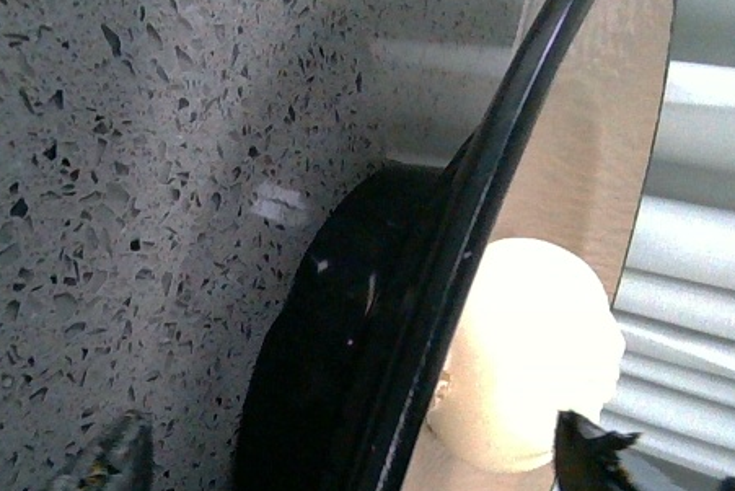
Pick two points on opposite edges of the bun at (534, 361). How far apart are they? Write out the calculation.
Physical span: about 5.3 cm
Opposite edges: (498, 471), (571, 253)
Span in the image = sqrt((571 - 498)^2 + (471 - 253)^2) = 230 px
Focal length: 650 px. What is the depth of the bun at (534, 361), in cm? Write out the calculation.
Depth = focal length * physical span / span in the image = 650 * 5.3 / 230 = 15.0 cm
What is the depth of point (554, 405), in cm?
14.0
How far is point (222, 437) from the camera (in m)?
0.129
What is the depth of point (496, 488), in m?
0.232
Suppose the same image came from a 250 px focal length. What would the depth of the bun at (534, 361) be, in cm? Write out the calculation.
Depth = focal length * physical span / span in the image = 250 * 5.3 / 230 = 5.8 cm
